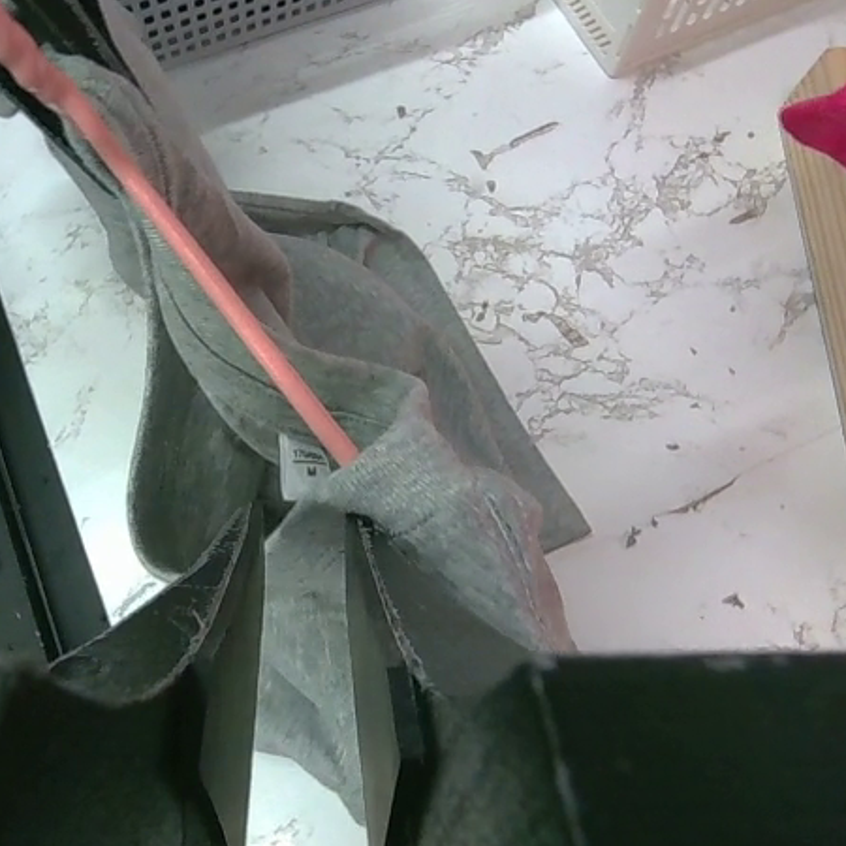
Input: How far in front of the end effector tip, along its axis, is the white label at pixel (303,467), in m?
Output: 0.032 meters in the pointing direction.
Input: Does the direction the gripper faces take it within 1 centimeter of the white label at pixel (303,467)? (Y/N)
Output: N
